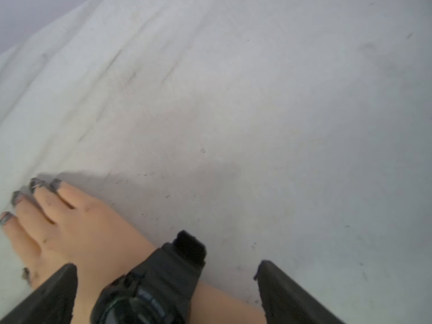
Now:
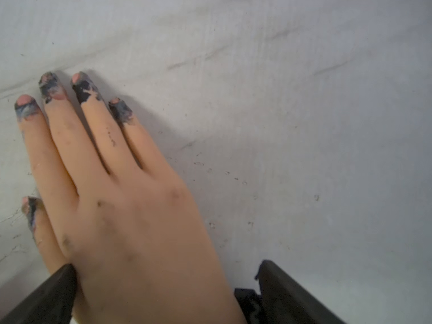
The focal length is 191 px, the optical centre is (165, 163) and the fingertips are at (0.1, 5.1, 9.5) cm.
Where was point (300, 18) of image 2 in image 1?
[138, 61]
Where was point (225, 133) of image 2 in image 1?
[126, 152]
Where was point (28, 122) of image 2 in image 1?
[7, 225]
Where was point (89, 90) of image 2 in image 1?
[35, 185]
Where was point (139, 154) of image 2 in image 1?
[68, 201]
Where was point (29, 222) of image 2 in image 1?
[28, 282]
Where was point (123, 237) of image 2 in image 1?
[65, 252]
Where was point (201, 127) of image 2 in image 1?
[111, 159]
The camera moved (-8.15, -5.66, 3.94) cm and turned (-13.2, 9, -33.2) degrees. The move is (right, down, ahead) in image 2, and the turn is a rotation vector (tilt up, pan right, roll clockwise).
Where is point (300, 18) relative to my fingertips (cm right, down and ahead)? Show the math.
In image 1: (138, 61)
Lens distortion: small
Without the rotation = (138, 61) rotated by (13.2, -9, 33.2) degrees = (188, -11)
Shift in x = 188 - 300 = -112 px
Pixels from centre = 188 - 165 = 23 px
Depth = (focal length * move right - pixels from centre * move ahead) / shift = (191 * (-8.15) - 23 * 3.94) / (-112) = (-1556.65 - 90.62) / (-112) = -1647.27 / (-112) = 14.7 cm
Right of the camera ≈ 10.5 cm
Down from the camera ≈ -10.5 cm
Offset = (right, down, depth) - fingertips = (10.5, -10.5, 14.7) - (0.1, 5.1, 9.5) = (10.4, -15.6, 5.2) cm
Between the fingers? no
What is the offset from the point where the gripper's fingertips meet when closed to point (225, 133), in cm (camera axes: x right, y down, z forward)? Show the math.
In image 1: (126, 152)
Lens distortion: small
Without the rotation = (126, 152) rotated by (13.2, -9, 33.2) degrees = (119, 76)
Shift in x = 119 - 225 = -106 px
Pixels from centre = 119 - 165 = -46 px
Depth = (focal length * move right - pixels from centre * move ahead) / shift = (191 * (-8.15) - (-46) * 3.94) / (-106) = (-1556.65 - (-181.24)) / (-106) = -1375.41 / (-106) = 13.0 cm
Right of the camera = (x - centre x) * depth / focal length = (225 - 165) * 13.0 / 191 = 4.1 cm
Down from the camera = (y - centre y) * depth / focal length = (133 - 163) * 13.0 / 191 = -2.0 cm
Offset = (right, down, depth) - fingertips = (4.1, -2.0, 13.0) - (0.1, 5.1, 9.5) = (4.0, -7.1, 3.5) cm
Between the fingers? no
